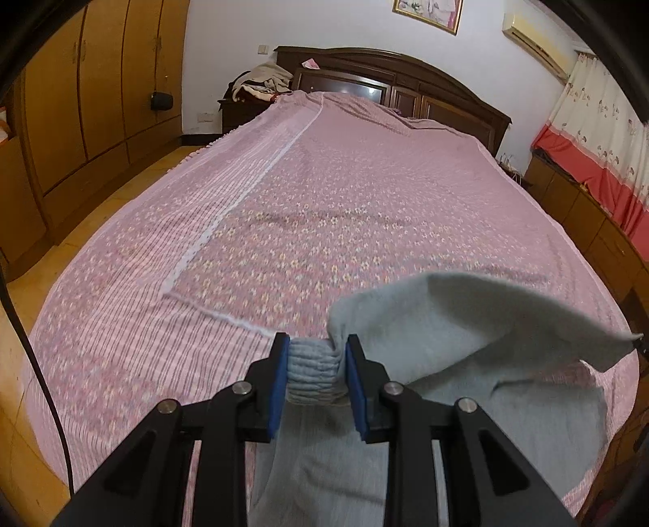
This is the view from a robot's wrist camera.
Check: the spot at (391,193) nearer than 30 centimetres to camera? No
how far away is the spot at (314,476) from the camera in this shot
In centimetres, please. 12.9 centimetres
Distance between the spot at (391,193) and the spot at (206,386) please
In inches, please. 17.5 inches
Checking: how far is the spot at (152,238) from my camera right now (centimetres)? 26.2 centimetres
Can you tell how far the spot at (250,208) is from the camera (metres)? 0.335 metres
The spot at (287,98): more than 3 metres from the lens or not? No
